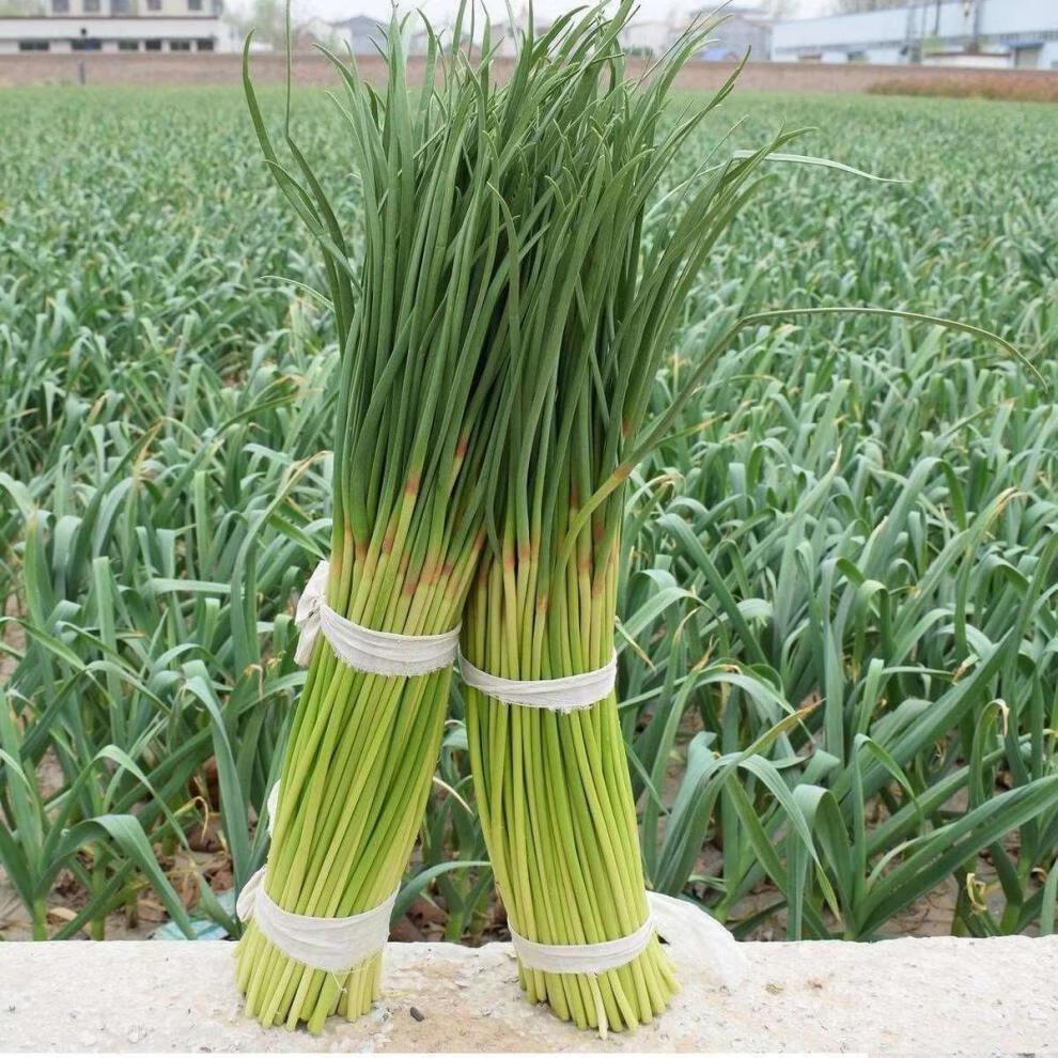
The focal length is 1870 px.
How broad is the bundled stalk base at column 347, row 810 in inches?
About 3.2 in.
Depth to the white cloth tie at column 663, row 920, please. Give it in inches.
Its depth is about 49.8 in.
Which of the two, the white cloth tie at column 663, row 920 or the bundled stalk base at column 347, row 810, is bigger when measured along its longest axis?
Looks like the bundled stalk base.
